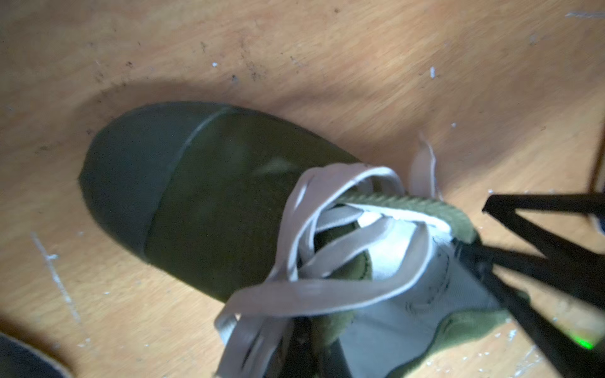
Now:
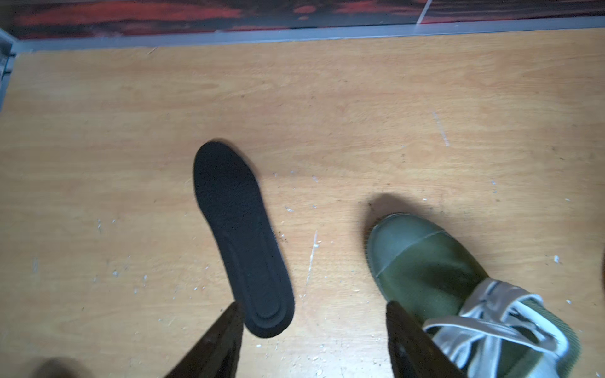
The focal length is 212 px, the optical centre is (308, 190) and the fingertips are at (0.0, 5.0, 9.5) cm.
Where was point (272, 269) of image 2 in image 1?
out of view
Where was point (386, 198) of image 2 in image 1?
[137, 97]
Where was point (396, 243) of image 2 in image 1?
[145, 175]
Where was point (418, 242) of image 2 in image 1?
[184, 154]
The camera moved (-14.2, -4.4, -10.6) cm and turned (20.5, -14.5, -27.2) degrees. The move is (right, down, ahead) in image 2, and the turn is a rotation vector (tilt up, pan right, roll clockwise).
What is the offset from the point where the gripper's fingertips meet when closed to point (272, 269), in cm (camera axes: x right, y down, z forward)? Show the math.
Match in image 1: out of view, so can't triangulate
Depth by eye ≈ 25.3 cm
Right of the camera ≈ -4.2 cm
Down from the camera ≈ 8.8 cm
From the fingertips = (right, down, depth) − fingertips = (-4.2, 8.8, 25.3) − (0.0, 5.0, 9.5) = (-4.2, 3.8, 15.8) cm
Is that point where the fingertips would close? no
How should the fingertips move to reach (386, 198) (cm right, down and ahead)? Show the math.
Match in image 1: (137, 97)
Lens distortion: small
Without the rotation = (137, 97) rotated by (-20.5, 14.5, 27.2) degrees = (254, 141)
Disparity in x = 254 − 386 = -132 px
Pixels from centre = 254 − 308 = -54 px
Depth = (focal length × move right − pixels from centre × move ahead) / disparity = (212 × (-14.2) − (-54) × (-10.6)) / (-132) = (-3010.4 − 572.4) / (-132) = -3582.8 / (-132) = 27.1 cm
Right of the camera = (x − centre x) × depth / focal length = (386 − 308) × 27.1 / 212 = 10.0 cm
Down from the camera = (y − centre y) × depth / focal length = (198 − 190) × 27.1 / 212 = 1.0 cm
From the fingertips = (right, down, depth) − fingertips = (10.0, 1.0, 27.1) − (0.0, 5.0, 9.5) = (10.0, -4.0, 17.6) cm
Is that point where the fingertips would close? no
